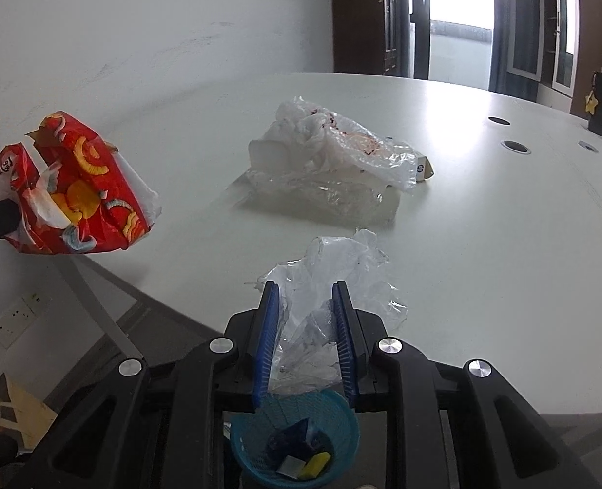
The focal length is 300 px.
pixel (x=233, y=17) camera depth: 1.051 metres
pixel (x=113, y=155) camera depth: 0.151 metres
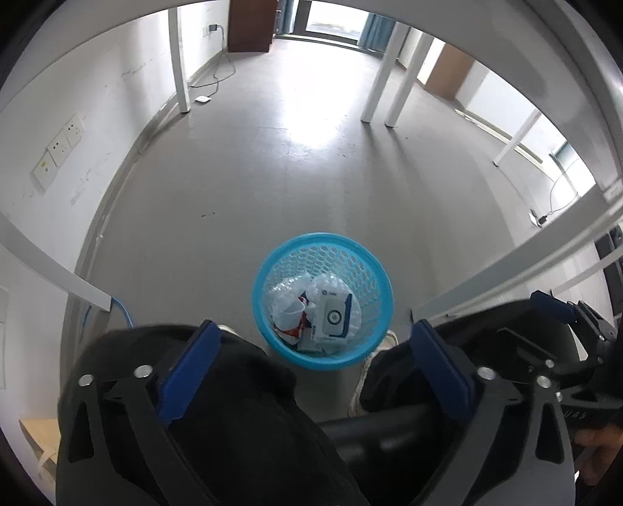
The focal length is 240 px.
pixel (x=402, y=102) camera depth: 1.017 metres
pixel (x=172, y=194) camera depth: 0.748 metres
